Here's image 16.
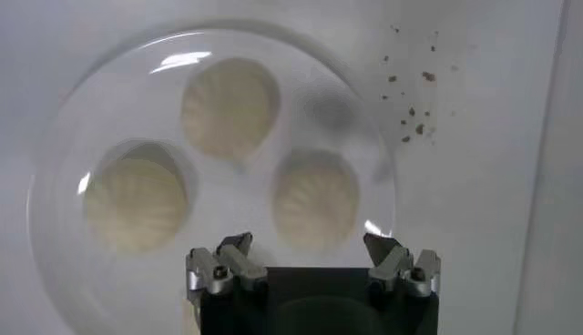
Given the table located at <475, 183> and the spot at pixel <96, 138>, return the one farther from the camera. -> The table located at <475, 183>
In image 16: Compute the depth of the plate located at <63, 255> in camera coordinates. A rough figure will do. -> 10 inches
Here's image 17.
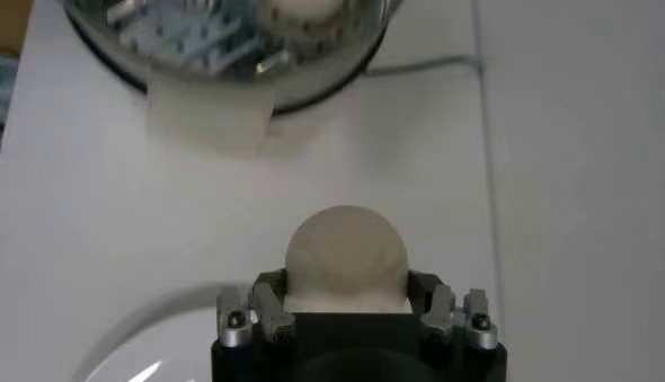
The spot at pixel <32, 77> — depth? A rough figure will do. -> 17 inches
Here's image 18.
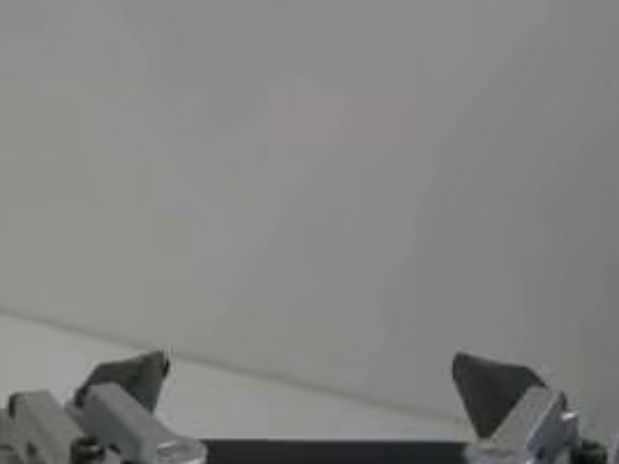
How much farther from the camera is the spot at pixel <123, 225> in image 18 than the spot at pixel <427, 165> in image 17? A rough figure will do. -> 3 inches
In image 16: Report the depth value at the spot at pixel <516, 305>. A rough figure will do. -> 14 inches
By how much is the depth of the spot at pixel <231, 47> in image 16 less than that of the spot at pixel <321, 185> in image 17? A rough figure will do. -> 8 inches
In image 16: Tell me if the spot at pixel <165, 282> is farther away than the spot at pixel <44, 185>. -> Yes
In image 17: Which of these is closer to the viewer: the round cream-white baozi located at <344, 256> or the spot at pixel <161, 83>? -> The round cream-white baozi located at <344, 256>
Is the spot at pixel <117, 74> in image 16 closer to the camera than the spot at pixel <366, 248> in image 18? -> Yes
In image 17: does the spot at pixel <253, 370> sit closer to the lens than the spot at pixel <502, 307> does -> Yes
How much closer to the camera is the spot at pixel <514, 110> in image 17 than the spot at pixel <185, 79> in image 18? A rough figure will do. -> 3 inches
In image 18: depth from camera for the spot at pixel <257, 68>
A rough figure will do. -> 22 inches
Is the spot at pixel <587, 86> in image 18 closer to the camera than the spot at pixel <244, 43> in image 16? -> No
